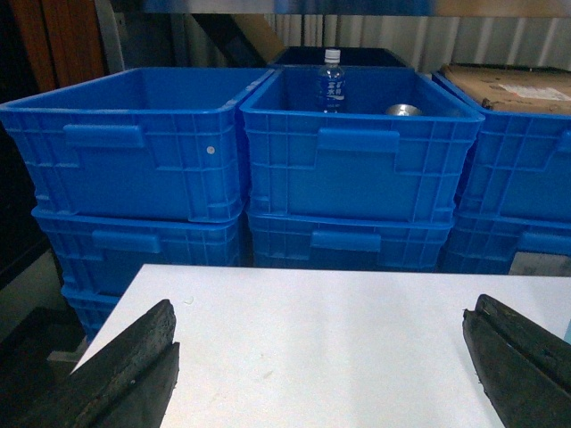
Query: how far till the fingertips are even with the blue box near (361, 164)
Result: 38.9 cm
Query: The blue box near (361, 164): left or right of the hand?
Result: right
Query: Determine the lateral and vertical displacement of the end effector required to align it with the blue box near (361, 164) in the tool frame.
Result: right by 8.7 cm, then down by 11.2 cm
